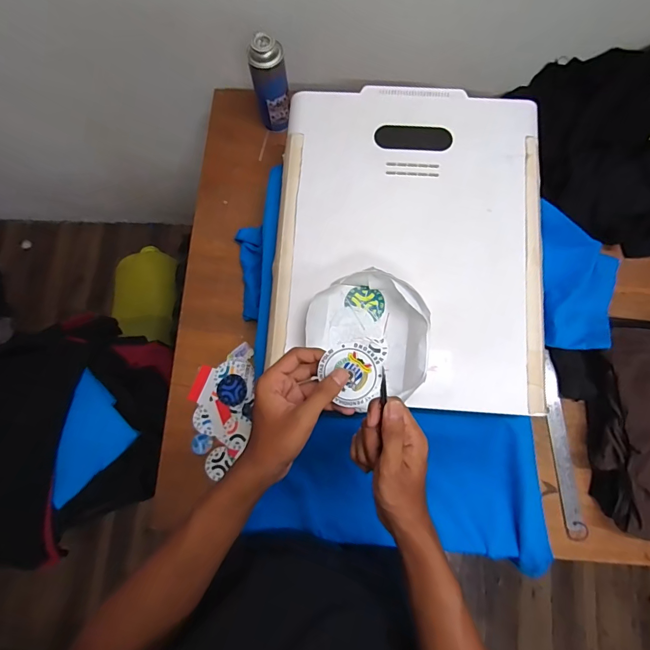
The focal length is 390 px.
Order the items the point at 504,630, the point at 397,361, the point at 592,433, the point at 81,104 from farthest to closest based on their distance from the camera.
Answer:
the point at 81,104 > the point at 504,630 > the point at 592,433 > the point at 397,361

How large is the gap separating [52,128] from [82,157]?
0.138 metres

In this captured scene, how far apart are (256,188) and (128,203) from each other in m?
1.311

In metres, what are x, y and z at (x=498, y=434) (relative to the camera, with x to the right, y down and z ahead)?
(0.280, 0.176, 0.623)

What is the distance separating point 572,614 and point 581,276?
1.285 metres

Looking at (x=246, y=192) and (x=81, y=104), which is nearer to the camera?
(x=246, y=192)

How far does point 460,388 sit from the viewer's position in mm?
548

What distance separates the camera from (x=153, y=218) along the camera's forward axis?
1.897m

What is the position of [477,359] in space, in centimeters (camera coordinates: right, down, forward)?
(21.9, 4.9, 55.5)

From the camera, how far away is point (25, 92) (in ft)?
4.422

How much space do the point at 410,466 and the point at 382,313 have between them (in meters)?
0.246

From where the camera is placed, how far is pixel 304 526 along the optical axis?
66.7cm

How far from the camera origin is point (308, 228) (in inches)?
23.30

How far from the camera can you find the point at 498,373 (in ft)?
1.813

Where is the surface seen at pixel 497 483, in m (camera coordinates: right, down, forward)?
(0.284, 0.262, 0.639)

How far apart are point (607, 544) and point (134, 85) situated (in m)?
1.954

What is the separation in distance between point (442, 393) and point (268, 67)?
636 millimetres

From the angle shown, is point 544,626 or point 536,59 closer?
point 536,59

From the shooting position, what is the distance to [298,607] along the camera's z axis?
393 mm

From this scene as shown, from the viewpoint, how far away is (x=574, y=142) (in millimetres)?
698

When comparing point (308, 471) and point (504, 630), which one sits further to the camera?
point (504, 630)

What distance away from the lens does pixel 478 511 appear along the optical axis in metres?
0.654

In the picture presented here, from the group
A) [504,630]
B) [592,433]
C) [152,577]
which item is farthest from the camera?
[504,630]
